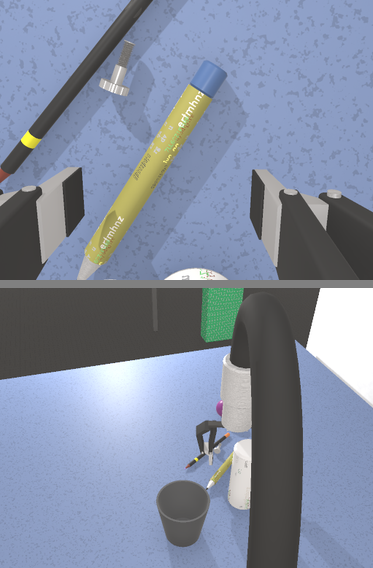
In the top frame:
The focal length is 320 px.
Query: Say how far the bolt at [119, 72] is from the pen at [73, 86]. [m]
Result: 0.024
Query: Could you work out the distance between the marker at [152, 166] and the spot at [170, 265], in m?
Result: 0.064
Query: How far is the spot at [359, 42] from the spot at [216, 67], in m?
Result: 0.075
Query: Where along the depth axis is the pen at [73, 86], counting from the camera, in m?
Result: 0.156
